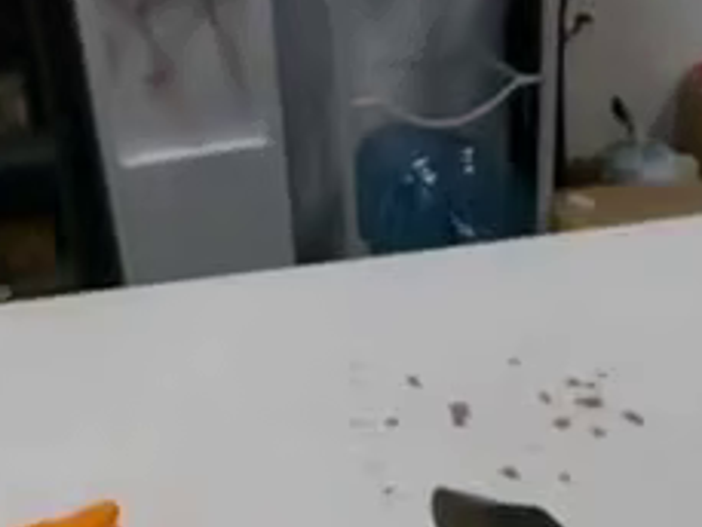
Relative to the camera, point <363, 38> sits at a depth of 1.97m.
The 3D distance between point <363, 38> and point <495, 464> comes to 1.63m.
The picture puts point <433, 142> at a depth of 1.80m.
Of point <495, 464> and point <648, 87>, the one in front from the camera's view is point <495, 464>.
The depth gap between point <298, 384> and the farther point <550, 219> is 1.29m.
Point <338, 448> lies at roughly 0.43m from the camera.
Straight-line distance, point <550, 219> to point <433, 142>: 0.23m.
